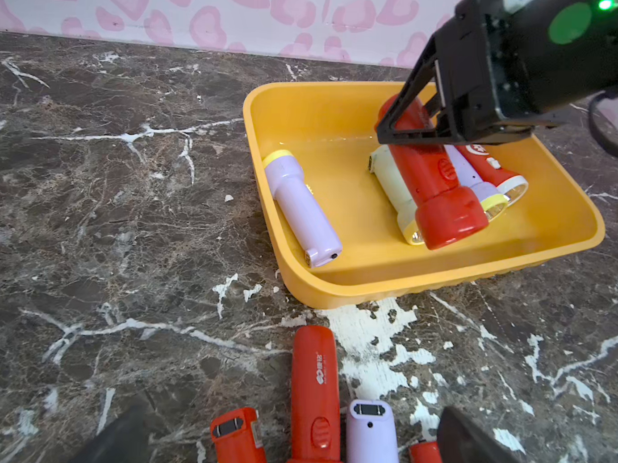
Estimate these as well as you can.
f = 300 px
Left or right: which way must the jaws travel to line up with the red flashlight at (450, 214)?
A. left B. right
B.
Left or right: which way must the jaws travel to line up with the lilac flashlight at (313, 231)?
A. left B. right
B.
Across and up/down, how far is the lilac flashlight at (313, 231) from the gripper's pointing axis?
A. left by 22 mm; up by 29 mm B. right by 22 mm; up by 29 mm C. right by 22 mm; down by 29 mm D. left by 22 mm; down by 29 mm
C.
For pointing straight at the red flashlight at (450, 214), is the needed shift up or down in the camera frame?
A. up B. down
A.
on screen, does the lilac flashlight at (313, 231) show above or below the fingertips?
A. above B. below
A.
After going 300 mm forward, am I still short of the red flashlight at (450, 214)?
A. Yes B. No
B.
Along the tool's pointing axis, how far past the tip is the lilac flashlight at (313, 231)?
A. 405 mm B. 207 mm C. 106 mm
B.
